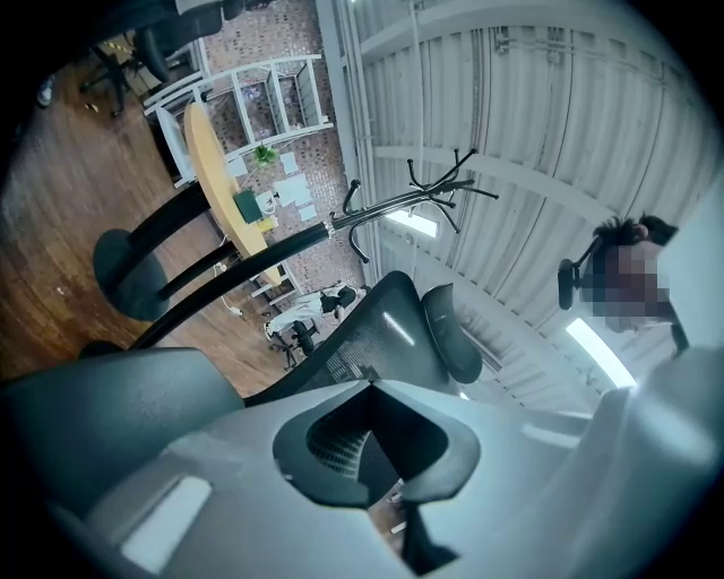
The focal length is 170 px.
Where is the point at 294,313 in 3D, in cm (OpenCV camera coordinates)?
(-96.3, 29.0, 220.0)

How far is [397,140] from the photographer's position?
1.98m

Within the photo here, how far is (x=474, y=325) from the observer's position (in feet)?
8.44

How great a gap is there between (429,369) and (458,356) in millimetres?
128

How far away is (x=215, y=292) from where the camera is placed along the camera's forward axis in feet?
1.12

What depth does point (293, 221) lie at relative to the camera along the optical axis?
102.22 inches

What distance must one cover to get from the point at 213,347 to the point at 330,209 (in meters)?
2.69

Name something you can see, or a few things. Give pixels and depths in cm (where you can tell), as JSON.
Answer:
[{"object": "coat stand", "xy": [430, 191], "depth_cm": 52.2}, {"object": "wooden desk", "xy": [209, 158]}]

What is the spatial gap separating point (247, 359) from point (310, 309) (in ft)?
3.37

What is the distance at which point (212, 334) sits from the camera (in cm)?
102.0

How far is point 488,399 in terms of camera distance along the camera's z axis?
102.55 inches

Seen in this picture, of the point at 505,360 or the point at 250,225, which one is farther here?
the point at 505,360

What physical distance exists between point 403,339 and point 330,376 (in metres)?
0.19

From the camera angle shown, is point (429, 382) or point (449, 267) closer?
point (429, 382)

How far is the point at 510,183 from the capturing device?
3.985 feet

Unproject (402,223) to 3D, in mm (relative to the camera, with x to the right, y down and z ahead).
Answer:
(475, -909, 2123)

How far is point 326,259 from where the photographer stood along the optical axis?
3.33m

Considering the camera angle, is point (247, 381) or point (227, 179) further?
point (247, 381)
